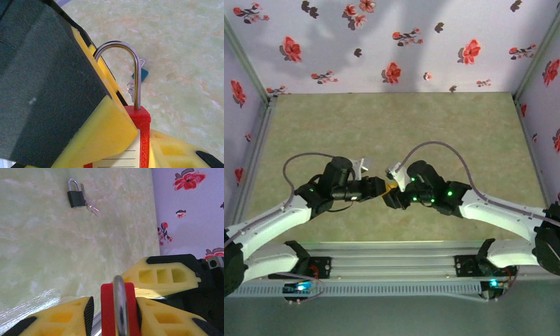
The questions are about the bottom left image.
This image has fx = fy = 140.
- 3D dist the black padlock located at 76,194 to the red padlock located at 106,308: 22.9 cm
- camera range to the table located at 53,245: 22.4 cm
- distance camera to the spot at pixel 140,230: 49.1 cm
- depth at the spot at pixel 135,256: 45.8 cm
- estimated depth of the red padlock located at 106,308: 7.7 cm
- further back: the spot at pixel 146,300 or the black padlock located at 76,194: the black padlock located at 76,194
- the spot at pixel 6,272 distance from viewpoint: 17.2 cm
